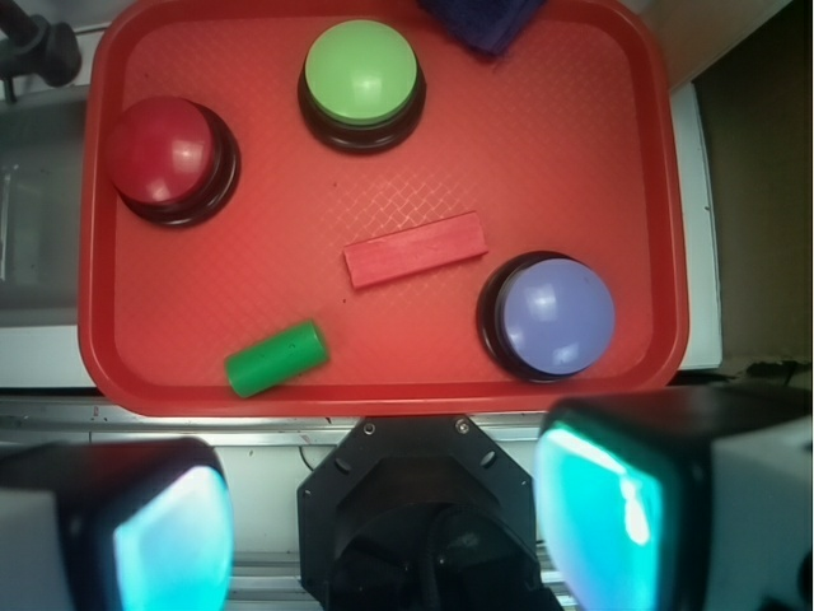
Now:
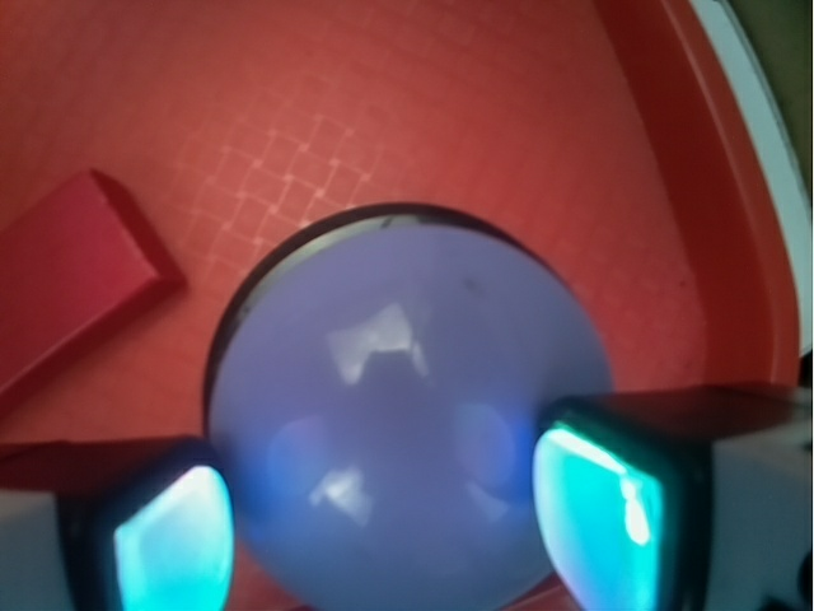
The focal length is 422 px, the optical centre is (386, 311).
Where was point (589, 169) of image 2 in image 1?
[626, 264]
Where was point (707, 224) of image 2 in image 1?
[662, 295]
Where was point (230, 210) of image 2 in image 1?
[503, 237]
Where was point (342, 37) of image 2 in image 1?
[556, 192]
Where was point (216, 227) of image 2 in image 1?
[496, 241]
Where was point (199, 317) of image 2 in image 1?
[481, 268]
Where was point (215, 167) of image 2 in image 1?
[502, 221]
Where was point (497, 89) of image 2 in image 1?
[602, 226]
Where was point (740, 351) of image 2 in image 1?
[663, 344]
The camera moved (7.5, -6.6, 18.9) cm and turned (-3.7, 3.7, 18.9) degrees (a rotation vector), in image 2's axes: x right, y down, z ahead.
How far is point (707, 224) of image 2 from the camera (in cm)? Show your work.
In image 1: (662, 295)
Lens distortion: too large to triangulate
Depth ≈ 10.0 cm
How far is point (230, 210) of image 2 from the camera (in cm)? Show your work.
In image 1: (503, 237)
Lens distortion: small
Corrected for the turn = (503, 237) rotated by (3.7, -3.7, -18.9) degrees = (442, 180)
Shift in x = 442 − 230 = 212 px
Pixels from centre = 442 − 386 = 56 px
Depth = (focal length × move right − pixels from centre × move ahead) / shift = (422 × 7.5 − 56 × 18.9) / 212 = (3165 − 1058.4) / 212 = 2106.6 / 212 = 9.9 cm
